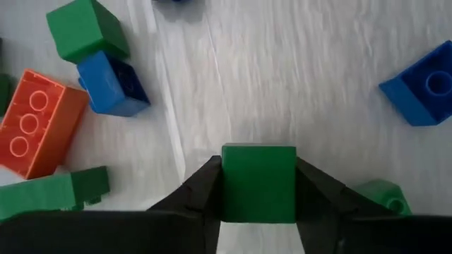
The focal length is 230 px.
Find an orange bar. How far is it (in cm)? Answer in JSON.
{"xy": [35, 123], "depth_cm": 14.6}
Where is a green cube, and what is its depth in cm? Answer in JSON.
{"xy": [258, 183], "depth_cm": 9.0}
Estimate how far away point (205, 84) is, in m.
0.154
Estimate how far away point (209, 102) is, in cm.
15.3
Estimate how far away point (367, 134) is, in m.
0.141
